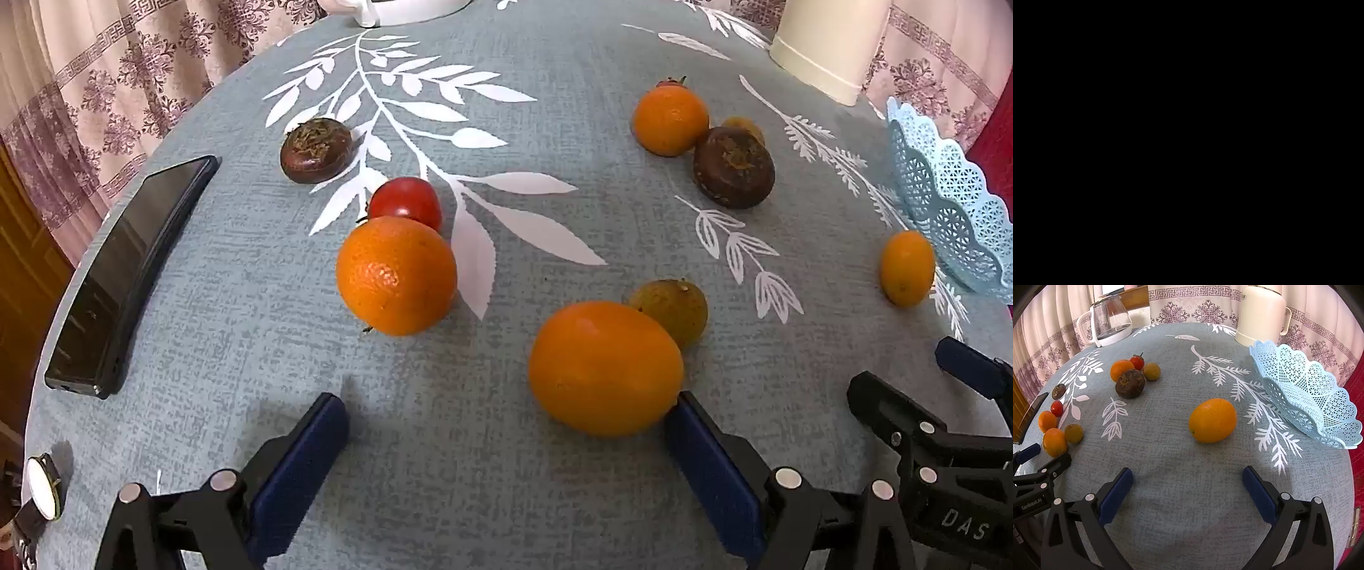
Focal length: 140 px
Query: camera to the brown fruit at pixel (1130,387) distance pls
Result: It's roughly 6.0 inches from the lens.
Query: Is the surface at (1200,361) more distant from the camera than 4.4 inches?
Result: Yes
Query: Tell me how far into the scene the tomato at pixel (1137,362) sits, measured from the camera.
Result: About 7.5 inches from the camera.
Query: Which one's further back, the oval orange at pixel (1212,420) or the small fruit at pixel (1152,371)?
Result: The small fruit is the more distant one.
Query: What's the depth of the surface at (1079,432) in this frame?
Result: About 4.9 inches.
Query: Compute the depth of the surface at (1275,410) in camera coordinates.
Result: Depth: 5.9 inches.
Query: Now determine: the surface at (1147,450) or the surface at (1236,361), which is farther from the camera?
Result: I'd go with the surface at (1236,361).
